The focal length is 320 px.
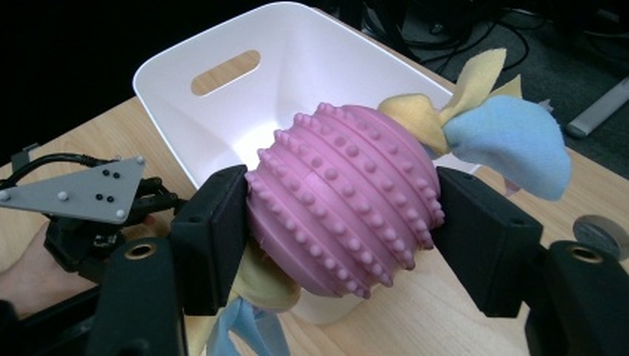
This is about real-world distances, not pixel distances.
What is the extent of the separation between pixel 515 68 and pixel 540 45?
224 mm

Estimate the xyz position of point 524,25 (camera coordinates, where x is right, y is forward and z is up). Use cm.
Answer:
(101.1, 152.7, 73.2)

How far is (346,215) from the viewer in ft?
0.280

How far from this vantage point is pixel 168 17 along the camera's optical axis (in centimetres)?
63.7

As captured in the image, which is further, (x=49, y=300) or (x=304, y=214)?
(x=49, y=300)

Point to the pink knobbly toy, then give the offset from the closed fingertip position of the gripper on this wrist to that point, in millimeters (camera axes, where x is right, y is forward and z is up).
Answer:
(344, 196), offset (-1, -28, 4)

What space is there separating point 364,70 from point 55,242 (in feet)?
0.916

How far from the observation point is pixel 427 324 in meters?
0.288

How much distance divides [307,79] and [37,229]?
351 mm

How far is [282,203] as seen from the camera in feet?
0.290

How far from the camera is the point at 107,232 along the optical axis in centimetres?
25.6

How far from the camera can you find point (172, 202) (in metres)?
0.315

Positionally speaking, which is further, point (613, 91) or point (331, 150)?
point (613, 91)

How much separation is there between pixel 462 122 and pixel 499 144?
13 mm

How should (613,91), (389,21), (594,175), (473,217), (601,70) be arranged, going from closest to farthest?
(473,217)
(594,175)
(389,21)
(613,91)
(601,70)

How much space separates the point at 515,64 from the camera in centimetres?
138.7

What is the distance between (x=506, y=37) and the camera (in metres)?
1.493

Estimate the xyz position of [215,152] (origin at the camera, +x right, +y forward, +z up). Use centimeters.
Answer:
(-11.4, 37.9, 3.2)
